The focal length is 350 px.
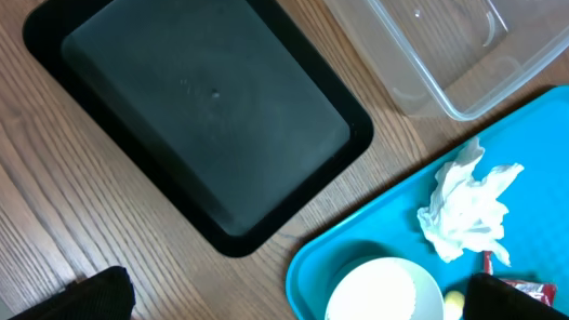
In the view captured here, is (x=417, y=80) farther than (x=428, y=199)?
No

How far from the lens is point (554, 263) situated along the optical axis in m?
0.397

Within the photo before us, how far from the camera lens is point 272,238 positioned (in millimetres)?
359

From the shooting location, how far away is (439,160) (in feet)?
1.205

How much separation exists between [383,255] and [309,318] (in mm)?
101

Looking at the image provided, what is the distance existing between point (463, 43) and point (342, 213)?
0.231 m

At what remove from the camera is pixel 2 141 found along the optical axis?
0.326 m

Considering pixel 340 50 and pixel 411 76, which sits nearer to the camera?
pixel 411 76

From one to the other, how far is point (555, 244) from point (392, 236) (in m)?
0.207

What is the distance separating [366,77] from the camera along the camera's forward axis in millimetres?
367

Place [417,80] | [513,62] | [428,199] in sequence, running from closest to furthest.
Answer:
[417,80], [513,62], [428,199]

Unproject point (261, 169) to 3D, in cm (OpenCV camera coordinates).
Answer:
(-2.3, 0.9, 35.5)

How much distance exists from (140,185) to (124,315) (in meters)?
0.266

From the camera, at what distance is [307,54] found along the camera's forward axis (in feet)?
1.167

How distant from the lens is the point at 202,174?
1.143 feet

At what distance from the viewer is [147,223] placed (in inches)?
13.52

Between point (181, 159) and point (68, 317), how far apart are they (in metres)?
0.281

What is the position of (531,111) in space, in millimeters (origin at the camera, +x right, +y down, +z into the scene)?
(286, -56, 390)

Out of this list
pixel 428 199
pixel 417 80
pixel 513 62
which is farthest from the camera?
pixel 428 199

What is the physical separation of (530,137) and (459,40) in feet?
0.462

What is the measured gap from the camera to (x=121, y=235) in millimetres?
341

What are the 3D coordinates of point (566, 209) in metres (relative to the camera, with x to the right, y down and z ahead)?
(0.335, 0.059, 0.398)
